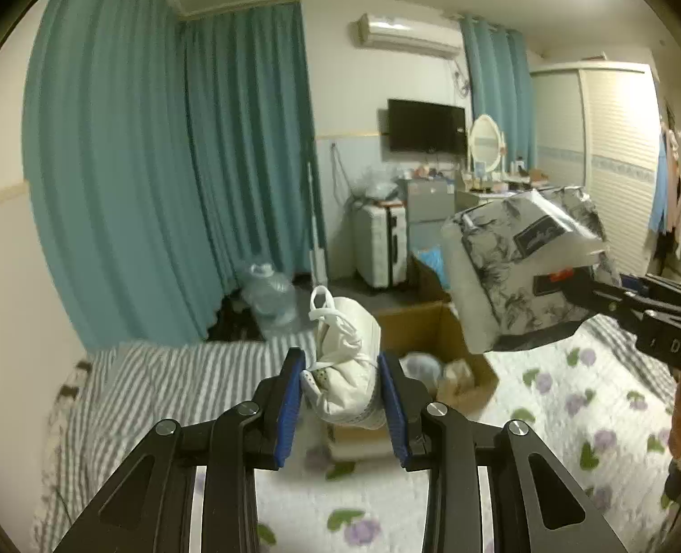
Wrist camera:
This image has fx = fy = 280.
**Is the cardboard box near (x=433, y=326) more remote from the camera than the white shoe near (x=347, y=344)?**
yes

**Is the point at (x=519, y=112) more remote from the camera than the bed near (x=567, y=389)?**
yes

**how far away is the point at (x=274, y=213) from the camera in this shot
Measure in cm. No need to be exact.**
approximately 189 cm

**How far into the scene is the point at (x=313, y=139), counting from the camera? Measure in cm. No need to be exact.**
approximately 178 cm

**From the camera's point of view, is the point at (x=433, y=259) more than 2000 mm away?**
no

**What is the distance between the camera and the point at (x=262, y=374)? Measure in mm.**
approximately 415 mm

